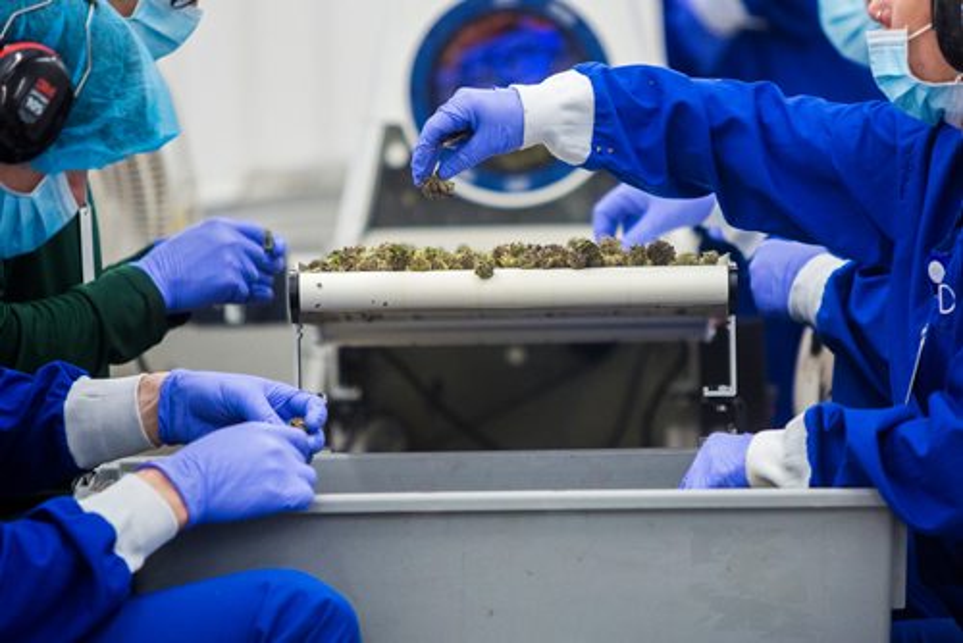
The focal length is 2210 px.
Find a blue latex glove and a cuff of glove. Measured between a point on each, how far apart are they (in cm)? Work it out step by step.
Blue latex glove: pixel (243, 472), depth ≈ 216.9 cm
Cuff of glove: pixel (133, 518), depth ≈ 212.9 cm
Difference in the image plane ≈ 11.0 cm
Depth difference = 216.9 − 212.9 = 4.0 cm
Total distance = √(difference in the image plane² + depth difference²) = √(11.0² + 4.0²) = 11.7 cm
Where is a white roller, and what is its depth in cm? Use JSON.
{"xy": [515, 289], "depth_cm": 267.2}
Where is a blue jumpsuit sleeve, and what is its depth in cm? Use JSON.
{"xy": [761, 156], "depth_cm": 255.4}
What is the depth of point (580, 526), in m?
2.168
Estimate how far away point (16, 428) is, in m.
2.440
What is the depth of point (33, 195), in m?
2.493
